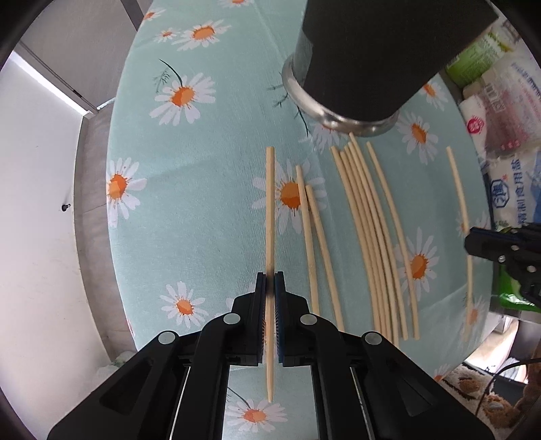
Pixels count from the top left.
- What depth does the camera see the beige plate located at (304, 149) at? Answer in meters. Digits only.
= can't see any beige plate
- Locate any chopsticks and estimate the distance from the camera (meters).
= (369, 237), 0.152 m
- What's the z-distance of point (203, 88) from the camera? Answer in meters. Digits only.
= 0.151
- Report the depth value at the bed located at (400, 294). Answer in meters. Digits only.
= bed not found
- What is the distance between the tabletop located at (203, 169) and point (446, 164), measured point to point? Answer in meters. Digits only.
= 0.248
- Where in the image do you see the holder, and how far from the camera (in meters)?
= (355, 68), 0.094 m
